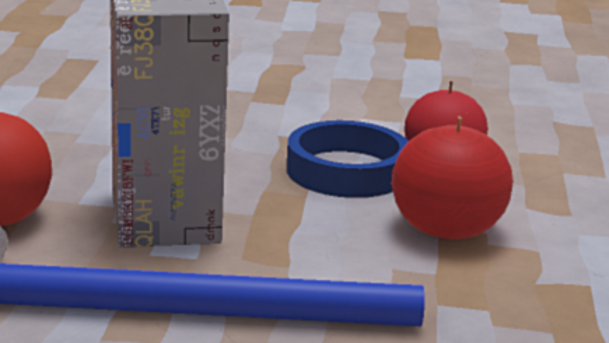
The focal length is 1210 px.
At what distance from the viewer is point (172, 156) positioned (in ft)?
2.560

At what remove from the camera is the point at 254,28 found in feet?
4.091

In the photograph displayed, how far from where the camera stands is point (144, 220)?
796 mm

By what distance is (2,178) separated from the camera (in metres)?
0.775

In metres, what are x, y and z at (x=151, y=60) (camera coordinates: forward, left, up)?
(0.750, 0.095, 0.069)

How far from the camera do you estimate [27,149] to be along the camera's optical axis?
0.788 meters

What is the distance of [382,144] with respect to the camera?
95.2cm

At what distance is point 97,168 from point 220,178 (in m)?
0.158

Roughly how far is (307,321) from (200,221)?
116mm

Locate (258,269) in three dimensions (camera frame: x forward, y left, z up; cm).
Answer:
(78.6, 3.0, -6.4)

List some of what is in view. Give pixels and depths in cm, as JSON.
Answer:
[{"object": "box", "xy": [168, 109], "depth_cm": 76.6}, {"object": "hammer", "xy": [149, 293], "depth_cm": 71.3}]

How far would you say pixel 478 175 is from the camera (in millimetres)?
800

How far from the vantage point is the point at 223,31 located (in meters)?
0.752

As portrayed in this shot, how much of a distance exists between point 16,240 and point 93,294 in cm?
11.6
